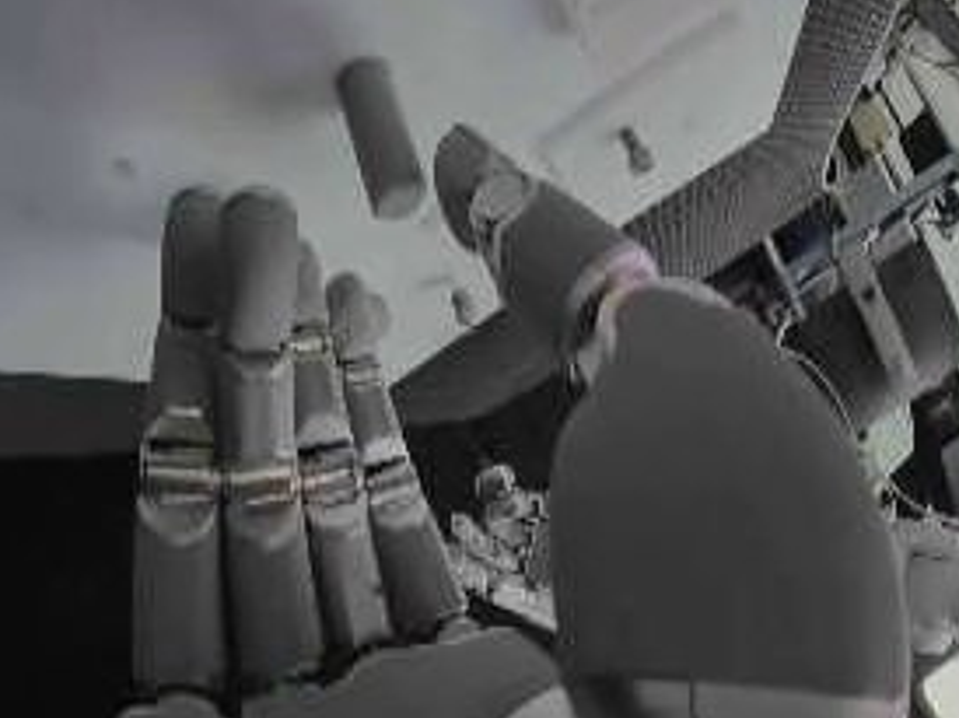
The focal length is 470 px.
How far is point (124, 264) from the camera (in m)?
0.14
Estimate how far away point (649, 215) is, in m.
0.37
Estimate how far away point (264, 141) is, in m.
0.13
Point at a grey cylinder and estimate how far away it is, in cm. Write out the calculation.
Location: (369, 99)
Edge pixels: (358, 60), (404, 214)
Apparent span = √((404 - 358)² + (214 - 60)²) = 161 px
Actual span ≈ 4.2 cm
Depth = focal length · actual span / apparent span = 470 · 4.2 / 161 = 12.3 cm
